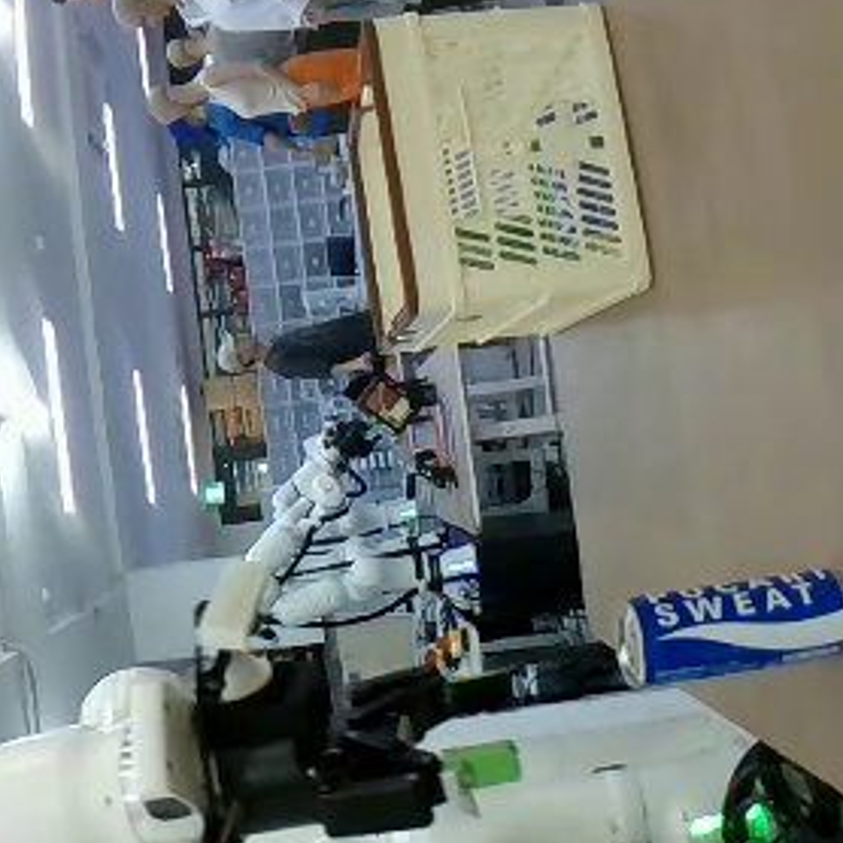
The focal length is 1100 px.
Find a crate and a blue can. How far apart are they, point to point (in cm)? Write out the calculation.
Crate: at (492, 153), depth: about 80.5 cm
Blue can: at (701, 632), depth: about 55.8 cm
Offset in the image plane: about 36.1 cm
Depth offset = 80.5 - 55.8 = 24.7 cm
Total distance = sqrt(offset in the image plane^2 + depth offset^2) = sqrt(36.1^2 + 24.7^2) = 43.7 cm
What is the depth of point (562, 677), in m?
3.628
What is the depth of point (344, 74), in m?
4.299
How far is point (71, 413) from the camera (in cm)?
511.5
